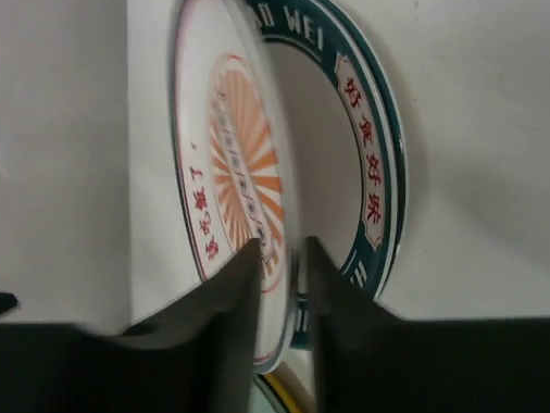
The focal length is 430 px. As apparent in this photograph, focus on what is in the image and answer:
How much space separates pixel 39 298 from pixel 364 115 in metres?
0.523

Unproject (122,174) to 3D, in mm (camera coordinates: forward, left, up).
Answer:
(540, 188, 40)

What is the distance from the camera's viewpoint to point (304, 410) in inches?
10.29

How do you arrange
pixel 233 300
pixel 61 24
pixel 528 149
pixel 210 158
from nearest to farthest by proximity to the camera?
1. pixel 233 300
2. pixel 528 149
3. pixel 210 158
4. pixel 61 24

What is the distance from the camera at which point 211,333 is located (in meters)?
0.069

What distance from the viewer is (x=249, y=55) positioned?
0.171 metres

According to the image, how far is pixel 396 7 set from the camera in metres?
0.158

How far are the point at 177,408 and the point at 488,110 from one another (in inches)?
5.13

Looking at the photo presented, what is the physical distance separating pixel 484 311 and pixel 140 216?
36.0cm

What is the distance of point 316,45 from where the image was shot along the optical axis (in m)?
0.179

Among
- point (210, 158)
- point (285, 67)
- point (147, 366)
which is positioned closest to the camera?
point (147, 366)

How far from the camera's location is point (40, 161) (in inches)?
18.92

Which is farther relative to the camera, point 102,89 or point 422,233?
point 102,89

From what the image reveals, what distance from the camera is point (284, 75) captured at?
20.3 centimetres

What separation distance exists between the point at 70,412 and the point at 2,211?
528mm

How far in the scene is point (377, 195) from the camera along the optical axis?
6.71 inches

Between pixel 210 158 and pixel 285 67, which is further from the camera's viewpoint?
pixel 210 158

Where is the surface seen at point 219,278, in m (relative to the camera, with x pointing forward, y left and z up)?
(0.104, 0.013, -0.017)

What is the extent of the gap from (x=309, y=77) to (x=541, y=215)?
11.0 centimetres

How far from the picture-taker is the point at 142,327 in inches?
2.97

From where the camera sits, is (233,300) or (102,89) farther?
(102,89)

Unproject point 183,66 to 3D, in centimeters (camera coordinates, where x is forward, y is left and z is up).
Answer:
(22.3, 4.8, 7.3)
